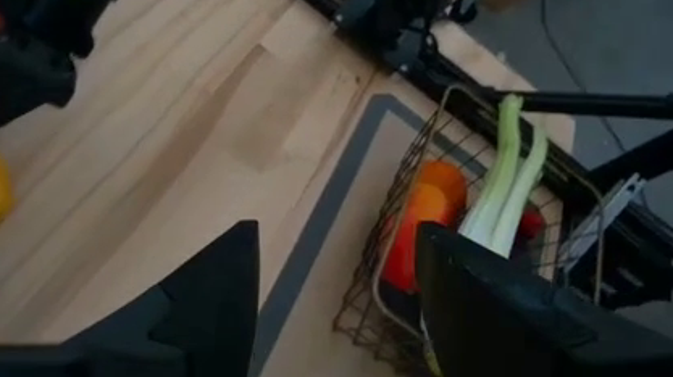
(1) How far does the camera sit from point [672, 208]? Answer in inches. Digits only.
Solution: 106.3
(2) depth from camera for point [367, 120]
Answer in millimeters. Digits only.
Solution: 652
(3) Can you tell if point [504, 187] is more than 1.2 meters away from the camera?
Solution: No.
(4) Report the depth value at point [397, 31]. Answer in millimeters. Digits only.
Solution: 679
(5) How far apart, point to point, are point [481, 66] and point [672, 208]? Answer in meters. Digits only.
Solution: 2.376
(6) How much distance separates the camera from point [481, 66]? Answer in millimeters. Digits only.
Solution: 820
